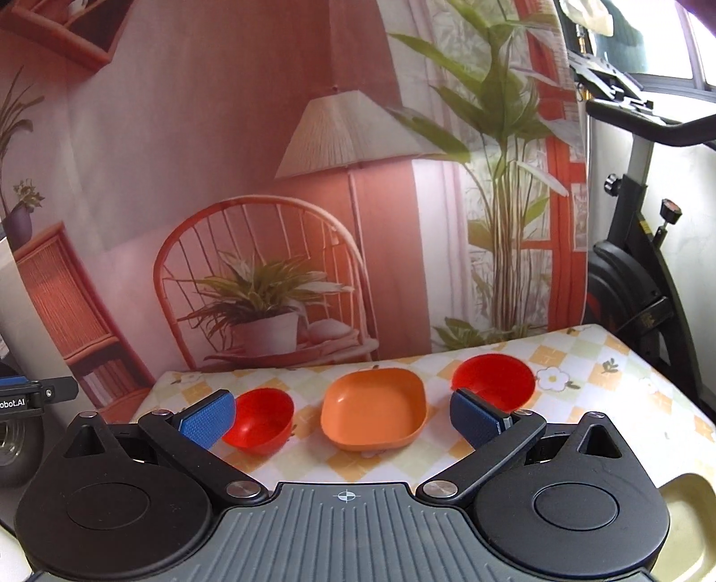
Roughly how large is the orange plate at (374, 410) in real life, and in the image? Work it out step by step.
Physical span ≈ 15.1 cm
Edges: (320, 413), (429, 406)
Span in the image = √((429 - 320)² + (413 - 406)²) = 109 px
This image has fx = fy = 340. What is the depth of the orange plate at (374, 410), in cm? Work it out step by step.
Distance = focal length · physical span / span in the image = 340 · 15.1 / 109 = 47.1 cm
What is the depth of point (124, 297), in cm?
57.8
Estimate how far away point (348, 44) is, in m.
0.401
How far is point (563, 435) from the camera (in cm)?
7.5
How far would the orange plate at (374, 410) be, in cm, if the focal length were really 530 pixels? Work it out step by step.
Distance = focal length · physical span / span in the image = 530 · 15.1 / 109 = 73.4 cm
